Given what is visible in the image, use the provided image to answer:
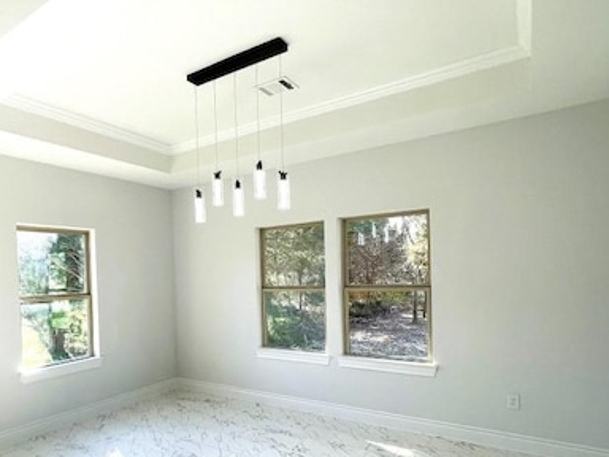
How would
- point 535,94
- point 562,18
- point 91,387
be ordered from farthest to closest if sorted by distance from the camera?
point 91,387 > point 535,94 > point 562,18

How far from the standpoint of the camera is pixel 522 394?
3.38 metres

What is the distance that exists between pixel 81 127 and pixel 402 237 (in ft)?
9.92

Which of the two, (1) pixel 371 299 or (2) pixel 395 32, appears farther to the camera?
(1) pixel 371 299

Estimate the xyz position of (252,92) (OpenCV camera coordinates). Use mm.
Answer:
(-429, -1003, 3258)

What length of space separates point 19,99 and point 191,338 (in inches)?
123

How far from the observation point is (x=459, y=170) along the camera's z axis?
3.74 metres

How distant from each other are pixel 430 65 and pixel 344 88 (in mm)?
591

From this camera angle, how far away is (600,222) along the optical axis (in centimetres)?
331

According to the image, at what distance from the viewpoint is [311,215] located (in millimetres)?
4265

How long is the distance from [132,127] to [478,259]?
3215mm

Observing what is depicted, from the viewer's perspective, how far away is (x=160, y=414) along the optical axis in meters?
3.87

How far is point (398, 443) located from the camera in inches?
134

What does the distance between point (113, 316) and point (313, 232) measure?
2.35 m

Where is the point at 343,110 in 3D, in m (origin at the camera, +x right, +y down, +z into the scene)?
(0.27, -0.94, 3.65)

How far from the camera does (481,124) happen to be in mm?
3682

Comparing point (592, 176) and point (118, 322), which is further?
point (118, 322)

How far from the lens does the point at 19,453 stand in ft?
9.27

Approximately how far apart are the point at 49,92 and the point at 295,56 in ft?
5.90

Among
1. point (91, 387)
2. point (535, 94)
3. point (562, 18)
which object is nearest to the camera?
point (562, 18)

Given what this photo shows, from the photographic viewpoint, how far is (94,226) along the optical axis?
4038mm

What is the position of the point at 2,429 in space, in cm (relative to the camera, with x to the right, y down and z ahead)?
(-261, 172, 294)
